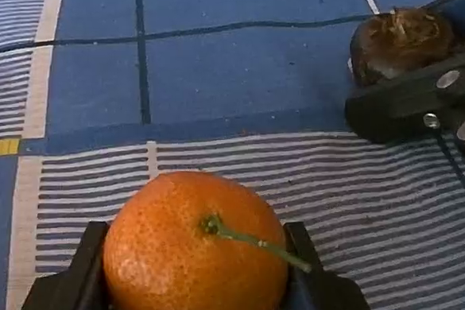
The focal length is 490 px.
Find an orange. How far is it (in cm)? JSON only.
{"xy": [195, 291], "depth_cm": 8.8}
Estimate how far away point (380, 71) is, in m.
0.15
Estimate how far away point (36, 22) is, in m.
0.19
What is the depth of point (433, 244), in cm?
12.1
